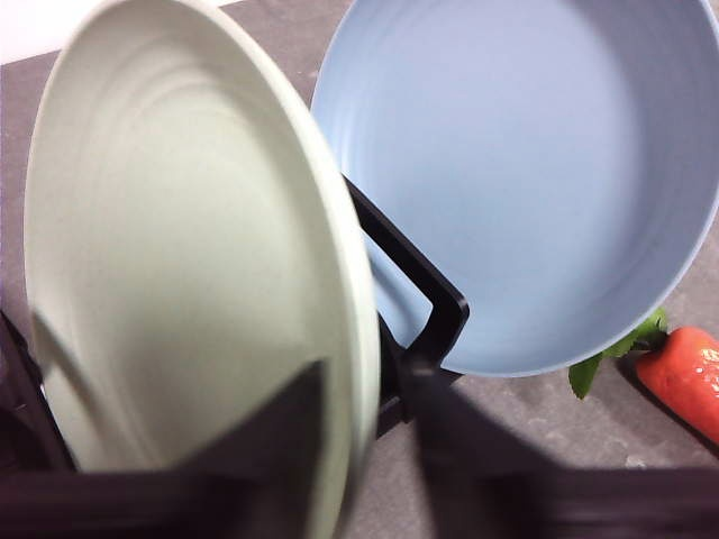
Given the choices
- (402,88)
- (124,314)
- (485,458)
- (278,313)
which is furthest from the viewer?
(402,88)

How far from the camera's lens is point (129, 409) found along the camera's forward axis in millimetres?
210

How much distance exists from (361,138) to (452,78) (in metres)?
0.06

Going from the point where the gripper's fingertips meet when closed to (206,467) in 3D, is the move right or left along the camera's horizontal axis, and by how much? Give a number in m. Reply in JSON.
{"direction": "left", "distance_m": 0.024}

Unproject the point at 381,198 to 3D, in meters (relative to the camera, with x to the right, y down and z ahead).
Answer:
(0.007, -0.040, 0.279)

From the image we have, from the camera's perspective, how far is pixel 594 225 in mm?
208

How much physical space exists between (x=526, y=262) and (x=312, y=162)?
0.14 metres

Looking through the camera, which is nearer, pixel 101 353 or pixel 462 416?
pixel 462 416

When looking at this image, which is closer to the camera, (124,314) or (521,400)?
(124,314)

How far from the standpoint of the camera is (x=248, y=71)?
0.13 m

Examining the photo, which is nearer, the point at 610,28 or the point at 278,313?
the point at 278,313

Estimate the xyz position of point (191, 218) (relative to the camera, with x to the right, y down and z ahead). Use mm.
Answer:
(-63, -19, 184)

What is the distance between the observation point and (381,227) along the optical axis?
0.25 m

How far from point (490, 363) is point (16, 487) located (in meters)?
0.20

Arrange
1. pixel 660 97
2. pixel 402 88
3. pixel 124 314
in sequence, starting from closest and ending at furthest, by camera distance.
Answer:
pixel 660 97, pixel 124 314, pixel 402 88

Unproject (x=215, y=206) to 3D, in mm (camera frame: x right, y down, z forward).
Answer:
(-53, -22, 176)

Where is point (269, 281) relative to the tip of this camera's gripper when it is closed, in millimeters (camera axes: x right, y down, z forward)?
(-31, -23, 28)

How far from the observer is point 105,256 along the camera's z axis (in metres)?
0.21

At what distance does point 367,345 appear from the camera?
0.364ft

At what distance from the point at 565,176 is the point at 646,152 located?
33mm

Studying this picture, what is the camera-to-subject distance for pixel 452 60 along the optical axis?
0.25m

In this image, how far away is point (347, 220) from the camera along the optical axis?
0.12m

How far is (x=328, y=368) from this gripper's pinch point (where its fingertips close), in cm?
1.1

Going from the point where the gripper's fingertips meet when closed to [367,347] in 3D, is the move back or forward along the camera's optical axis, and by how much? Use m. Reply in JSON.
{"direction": "back", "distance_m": 0.022}

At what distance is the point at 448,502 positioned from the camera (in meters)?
0.09

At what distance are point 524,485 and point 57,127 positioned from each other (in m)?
0.21

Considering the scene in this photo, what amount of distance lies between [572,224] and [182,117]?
6.22 inches
